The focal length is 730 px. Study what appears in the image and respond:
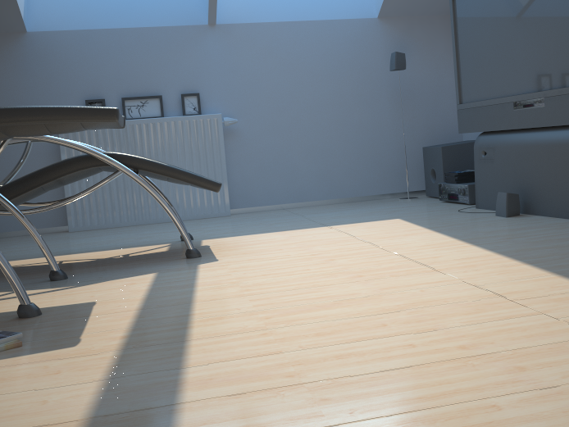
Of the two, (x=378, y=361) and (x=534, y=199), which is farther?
(x=534, y=199)

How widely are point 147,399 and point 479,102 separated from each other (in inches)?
140

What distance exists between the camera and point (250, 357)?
1779mm

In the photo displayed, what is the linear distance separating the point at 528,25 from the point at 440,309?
2504mm

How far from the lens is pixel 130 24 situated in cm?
562

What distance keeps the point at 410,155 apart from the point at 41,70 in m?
2.97

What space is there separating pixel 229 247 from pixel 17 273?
103 centimetres

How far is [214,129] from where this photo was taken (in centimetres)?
564

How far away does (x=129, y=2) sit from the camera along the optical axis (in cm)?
571

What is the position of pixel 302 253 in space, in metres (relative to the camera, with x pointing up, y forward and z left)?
(-0.19, 3.39, -0.09)

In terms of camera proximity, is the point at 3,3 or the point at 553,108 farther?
the point at 3,3

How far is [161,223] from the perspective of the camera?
5.61 meters

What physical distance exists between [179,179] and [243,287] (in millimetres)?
1091

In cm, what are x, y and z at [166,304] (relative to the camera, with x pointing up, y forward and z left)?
(-31, 252, 40)

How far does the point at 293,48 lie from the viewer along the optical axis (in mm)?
5827

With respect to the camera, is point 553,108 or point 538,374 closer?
point 538,374

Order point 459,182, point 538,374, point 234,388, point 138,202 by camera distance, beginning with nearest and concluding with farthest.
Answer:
point 538,374 → point 234,388 → point 459,182 → point 138,202

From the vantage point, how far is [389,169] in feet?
19.8

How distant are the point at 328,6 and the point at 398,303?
13.8 ft

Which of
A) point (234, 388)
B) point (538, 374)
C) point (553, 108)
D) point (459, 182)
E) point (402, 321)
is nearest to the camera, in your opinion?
point (538, 374)

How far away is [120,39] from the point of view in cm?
559

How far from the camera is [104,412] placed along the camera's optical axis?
150 centimetres

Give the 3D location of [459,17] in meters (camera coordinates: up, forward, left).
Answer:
(1.30, 4.71, -1.16)
